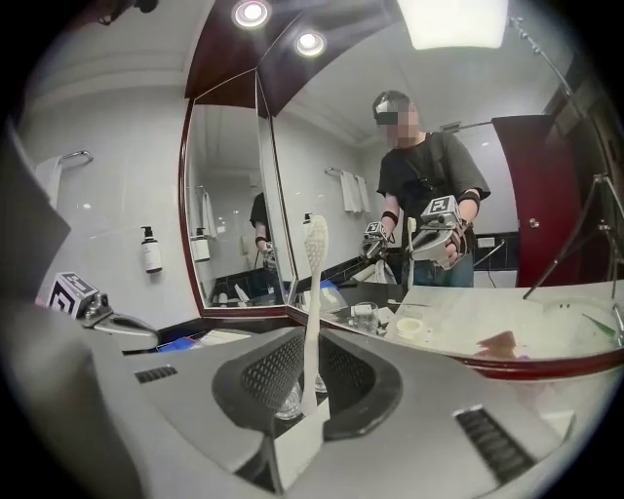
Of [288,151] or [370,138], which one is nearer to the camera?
[288,151]

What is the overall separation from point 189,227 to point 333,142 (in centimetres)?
137.6

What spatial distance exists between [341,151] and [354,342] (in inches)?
63.84

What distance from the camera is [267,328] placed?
46.6cm

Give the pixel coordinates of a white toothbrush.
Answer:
(313,291)

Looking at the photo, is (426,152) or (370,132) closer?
(426,152)

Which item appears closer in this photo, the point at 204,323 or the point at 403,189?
the point at 204,323

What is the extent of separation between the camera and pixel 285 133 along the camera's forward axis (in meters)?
0.83

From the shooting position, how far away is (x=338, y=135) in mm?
1262

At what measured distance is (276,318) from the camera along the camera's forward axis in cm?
45.8

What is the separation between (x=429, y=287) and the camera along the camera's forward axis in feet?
2.03

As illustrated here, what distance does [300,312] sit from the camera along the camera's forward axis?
0.40 metres

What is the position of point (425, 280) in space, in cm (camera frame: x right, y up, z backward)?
(59.1, -15.0, -65.9)

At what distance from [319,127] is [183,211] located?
4.148ft

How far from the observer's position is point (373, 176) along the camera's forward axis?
148.9 centimetres

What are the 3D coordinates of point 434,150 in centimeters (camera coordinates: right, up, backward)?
(56.9, 47.8, -49.2)

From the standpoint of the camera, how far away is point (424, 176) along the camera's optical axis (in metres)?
0.56

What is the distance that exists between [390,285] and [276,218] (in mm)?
750
